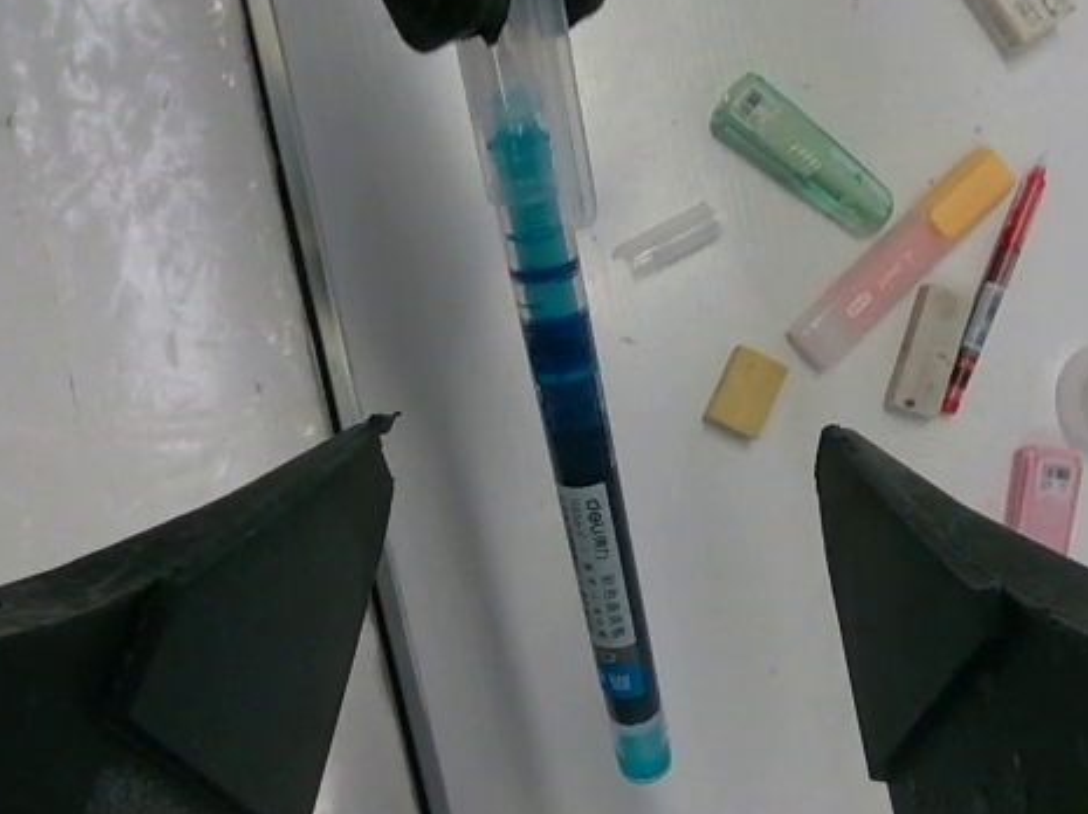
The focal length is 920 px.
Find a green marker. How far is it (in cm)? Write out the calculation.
Pixel: (796, 153)
Edges: (723, 96), (888, 219)
Span in pixels = √((888 - 723)² + (219 - 96)²) = 206 px
True span ≈ 8.5 cm
Distance from the camera = focal length · true span / span in pixels = 920 · 8.5 / 206 = 38.0 cm
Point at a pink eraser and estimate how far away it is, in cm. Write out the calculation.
Pixel: (1044, 487)
Edges: (1009, 491), (1078, 502)
Span in pixels = √((1078 - 1009)² + (502 - 491)²) = 70 px
True span ≈ 2.8 cm
Distance from the camera = focal length · true span / span in pixels = 920 · 2.8 / 70 = 36.8 cm
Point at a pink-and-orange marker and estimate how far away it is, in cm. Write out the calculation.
Pixel: (897, 258)
Edges: (802, 357), (1001, 159)
Span in pixels = √((1001 - 802)² + (357 - 159)²) = 281 px
True span ≈ 11.9 cm
Distance from the camera = focal length · true span / span in pixels = 920 · 11.9 / 281 = 39.0 cm
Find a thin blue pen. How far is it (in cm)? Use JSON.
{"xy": [569, 408], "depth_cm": 12.8}
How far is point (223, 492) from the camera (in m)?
0.341
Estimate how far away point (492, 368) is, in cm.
36.3
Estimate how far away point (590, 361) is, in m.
0.128
